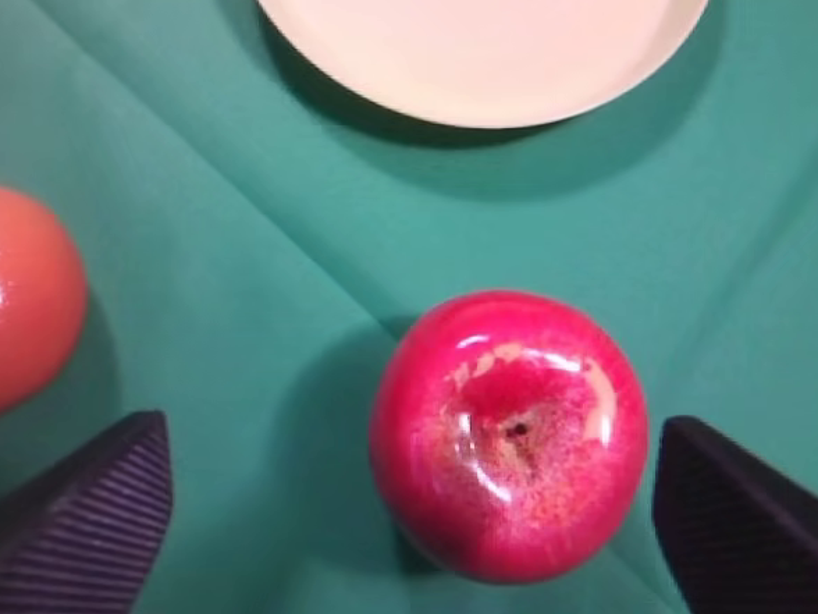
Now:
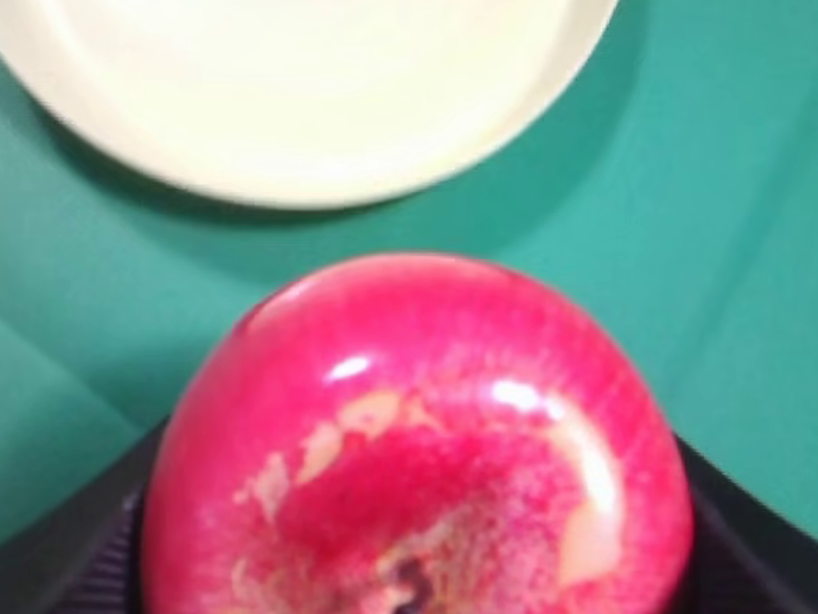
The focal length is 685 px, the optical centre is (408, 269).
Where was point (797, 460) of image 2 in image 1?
out of view
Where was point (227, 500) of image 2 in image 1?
moved
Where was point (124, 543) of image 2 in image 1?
on the gripper
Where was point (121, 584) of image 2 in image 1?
on the gripper
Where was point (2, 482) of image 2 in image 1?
[223, 260]
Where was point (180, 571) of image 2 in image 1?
on the gripper
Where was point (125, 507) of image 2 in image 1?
on the gripper
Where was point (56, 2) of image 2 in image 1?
out of view
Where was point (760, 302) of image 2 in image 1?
out of view
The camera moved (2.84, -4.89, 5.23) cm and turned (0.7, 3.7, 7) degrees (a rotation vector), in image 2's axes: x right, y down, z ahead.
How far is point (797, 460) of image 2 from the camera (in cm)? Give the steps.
Match in image 1: out of view, so can't triangulate
Depth ~ 21.2 cm
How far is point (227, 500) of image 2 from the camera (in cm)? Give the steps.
Match in image 1: it moved, so can't triangulate
Depth ~ 7.5 cm
